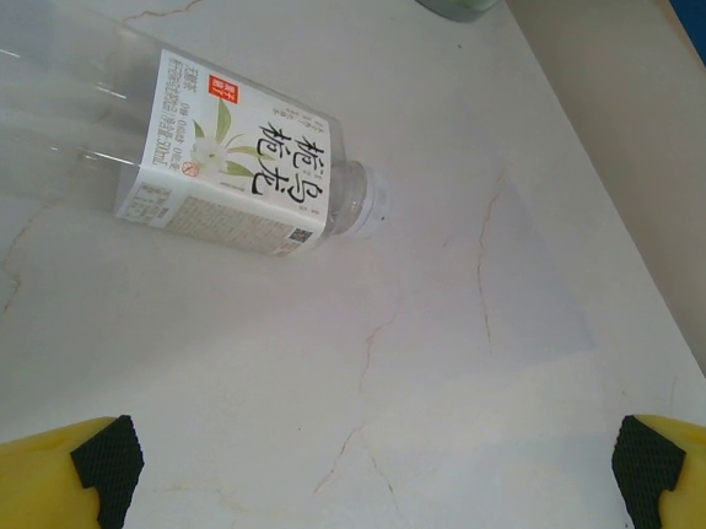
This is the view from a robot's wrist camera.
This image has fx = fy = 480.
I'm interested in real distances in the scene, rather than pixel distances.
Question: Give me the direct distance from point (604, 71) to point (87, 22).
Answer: around 52.8 cm

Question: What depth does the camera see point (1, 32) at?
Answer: around 20.7 cm

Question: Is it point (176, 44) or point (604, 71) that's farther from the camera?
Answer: point (604, 71)

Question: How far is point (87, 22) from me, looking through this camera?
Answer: around 23.2 cm

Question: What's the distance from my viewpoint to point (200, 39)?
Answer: around 26.9 cm

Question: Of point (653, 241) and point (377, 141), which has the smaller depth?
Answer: point (377, 141)

